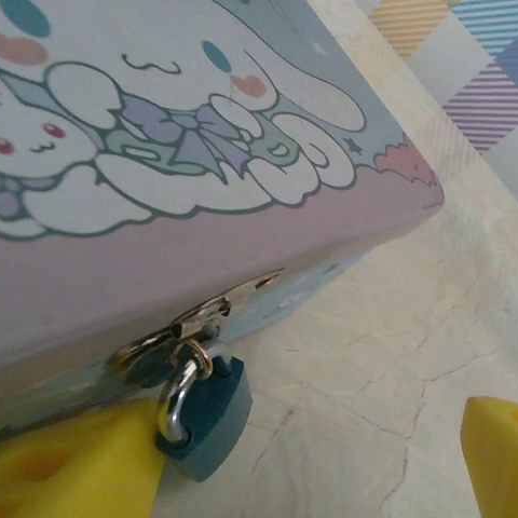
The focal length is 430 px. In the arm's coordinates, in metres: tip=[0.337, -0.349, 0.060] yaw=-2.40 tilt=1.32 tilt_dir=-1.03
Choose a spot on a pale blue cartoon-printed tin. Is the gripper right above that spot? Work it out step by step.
Pale blue cartoon-printed tin: pixel (176, 161)
Where the gripper would land: (222, 473)
Offset right in the image ≈ -0.051 m
Offset up in the image ≈ 0.009 m
Image right, in the arm's axes = (cos(yaw), sin(yaw)) = (cos(-2.40), sin(-2.40)) = (-0.737, -0.675)
Image up, in the arm's axes = (-sin(yaw), cos(yaw)) = (0.675, -0.737)
Move = offset right * image right + offset up * image up = -0.051 * (-0.737, -0.675) + 0.009 * (0.675, -0.737) = (0.044, 0.028) m
Goal = tip + move = (0.337, -0.349) + (0.044, 0.028) = (0.381, -0.321) m
Length of the move = sqrt(0.044^2 + 0.028^2) = 0.052 m
Lined up (within 0.02 m)? 0.052 >= 0.02, so no
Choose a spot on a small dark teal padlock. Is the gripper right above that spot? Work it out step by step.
Small dark teal padlock: pixel (206, 416)
Where the gripper would land: (222, 473)
Offset right in the image ≈ -0.023 m
Offset up in the image ≈ -0.003 m
Image right, in the arm's axes = (cos(yaw), sin(yaw)) = (cos(-2.40), sin(-2.40)) = (-0.737, -0.675)
Image up, in the arm's axes = (-sin(yaw), cos(yaw)) = (0.675, -0.737)
Move = offset right * image right + offset up * image up = -0.023 * (-0.737, -0.675) + (-0.003) * (0.675, -0.737) = (0.015, 0.018) m
Goal = tip + move = (0.337, -0.349) + (0.015, 0.018) = (0.352, -0.331) m
Length of the move = sqrt(0.015^2 + 0.018^2) = 0.023 m
Lined up (within 0.02 m)? 0.023 >= 0.02, so no
